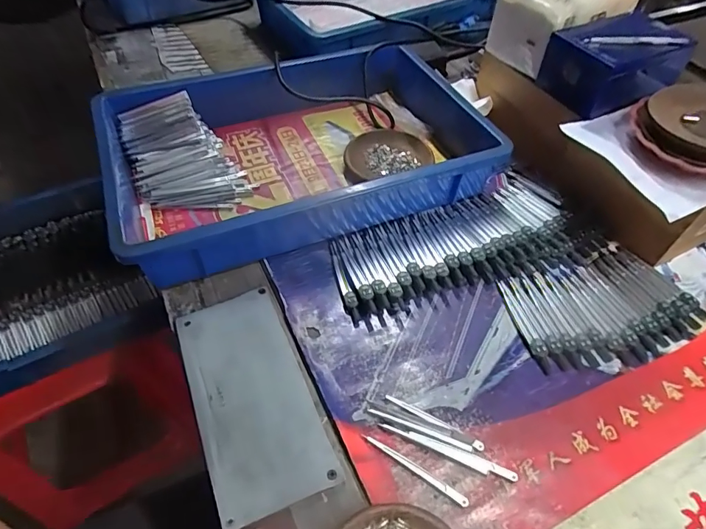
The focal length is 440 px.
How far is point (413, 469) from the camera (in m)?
0.35
